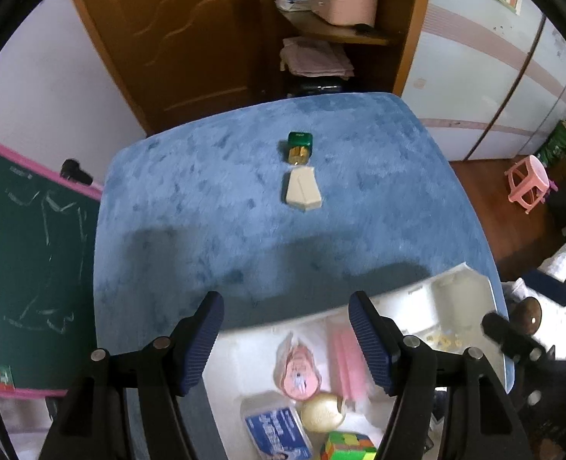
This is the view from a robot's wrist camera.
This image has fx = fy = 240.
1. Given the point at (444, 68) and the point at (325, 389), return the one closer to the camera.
The point at (325, 389)
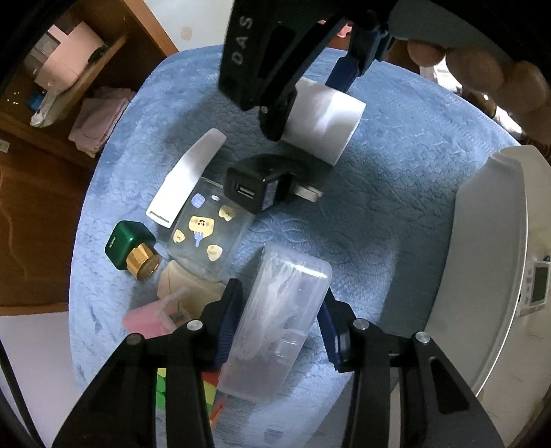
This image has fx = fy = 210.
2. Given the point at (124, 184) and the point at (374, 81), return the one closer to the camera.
The point at (374, 81)
